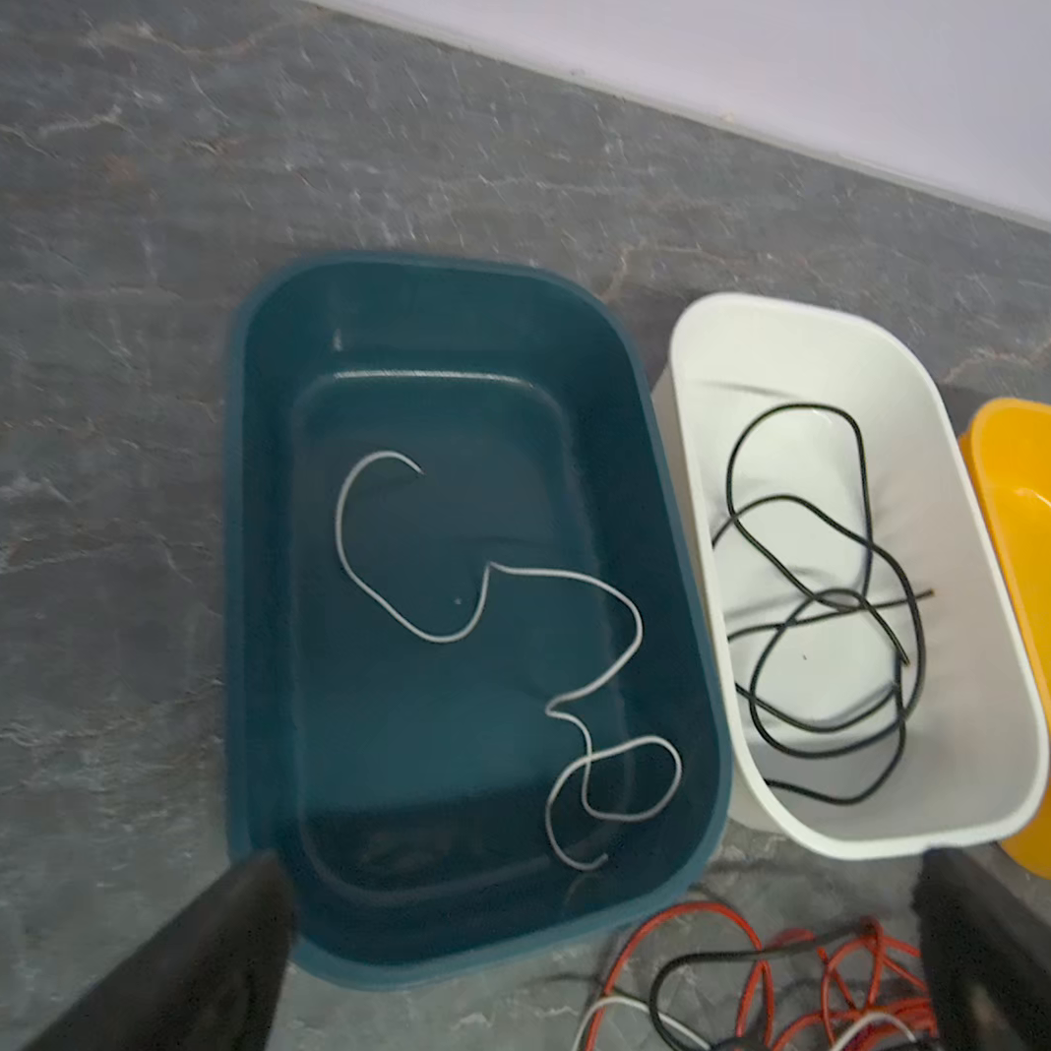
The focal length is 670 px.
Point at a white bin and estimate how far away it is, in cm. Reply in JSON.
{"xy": [757, 350], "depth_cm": 36.6}
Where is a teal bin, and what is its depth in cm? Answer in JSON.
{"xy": [396, 744], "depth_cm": 26.2}
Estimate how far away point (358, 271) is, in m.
0.271
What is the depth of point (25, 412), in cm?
26.7
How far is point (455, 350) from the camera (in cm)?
32.2
